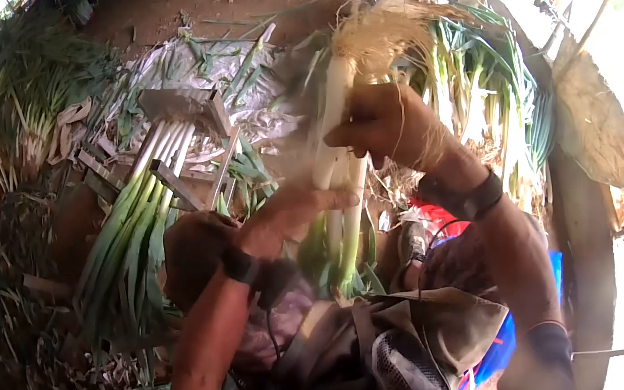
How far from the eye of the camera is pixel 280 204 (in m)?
0.317

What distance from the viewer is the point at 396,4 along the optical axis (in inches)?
8.04

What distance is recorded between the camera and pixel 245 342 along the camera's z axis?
15.69 inches

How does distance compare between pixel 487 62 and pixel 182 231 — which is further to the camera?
pixel 487 62

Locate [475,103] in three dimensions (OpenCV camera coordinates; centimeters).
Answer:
(52.9, -29.1, 72.8)

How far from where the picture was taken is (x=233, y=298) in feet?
1.016

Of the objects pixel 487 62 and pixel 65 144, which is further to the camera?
pixel 65 144

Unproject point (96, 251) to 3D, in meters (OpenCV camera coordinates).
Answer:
(-0.578, 0.157, 0.556)

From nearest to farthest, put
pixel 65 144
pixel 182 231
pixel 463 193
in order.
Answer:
pixel 463 193 → pixel 182 231 → pixel 65 144

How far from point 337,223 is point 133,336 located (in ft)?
2.029

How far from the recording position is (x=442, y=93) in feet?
2.510

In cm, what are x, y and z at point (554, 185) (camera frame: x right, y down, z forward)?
(111.7, -3.7, 88.3)

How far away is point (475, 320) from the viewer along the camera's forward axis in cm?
36.8

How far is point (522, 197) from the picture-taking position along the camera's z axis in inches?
30.14

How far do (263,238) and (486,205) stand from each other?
0.825ft

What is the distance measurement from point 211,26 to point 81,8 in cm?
171.7

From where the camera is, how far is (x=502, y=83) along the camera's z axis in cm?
73.2

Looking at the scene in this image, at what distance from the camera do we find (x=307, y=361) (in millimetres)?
398

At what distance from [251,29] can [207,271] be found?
1.489 m

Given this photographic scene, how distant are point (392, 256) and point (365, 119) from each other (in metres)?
0.669

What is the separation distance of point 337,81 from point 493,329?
485 mm

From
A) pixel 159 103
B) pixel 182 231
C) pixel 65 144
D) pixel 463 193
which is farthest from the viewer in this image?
pixel 65 144
